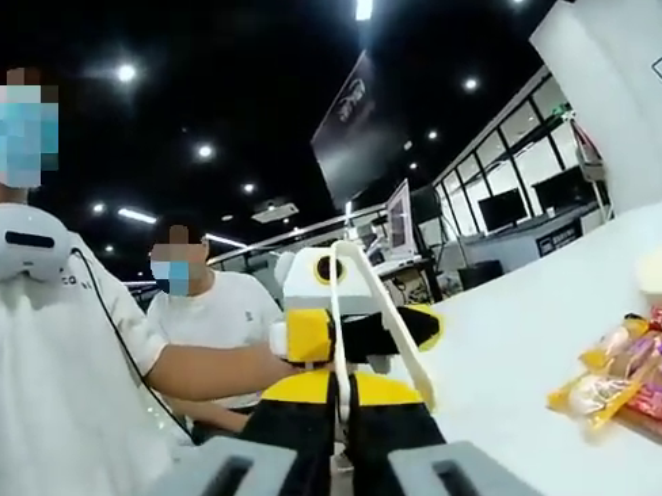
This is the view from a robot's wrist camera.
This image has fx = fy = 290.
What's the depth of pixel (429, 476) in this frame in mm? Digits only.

44

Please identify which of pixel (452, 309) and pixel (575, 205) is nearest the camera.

pixel (452, 309)

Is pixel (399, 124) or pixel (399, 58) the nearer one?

pixel (399, 124)

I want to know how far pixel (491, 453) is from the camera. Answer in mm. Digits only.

139

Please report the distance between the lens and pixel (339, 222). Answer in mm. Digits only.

5354

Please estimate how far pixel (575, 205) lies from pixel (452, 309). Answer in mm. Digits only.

2489

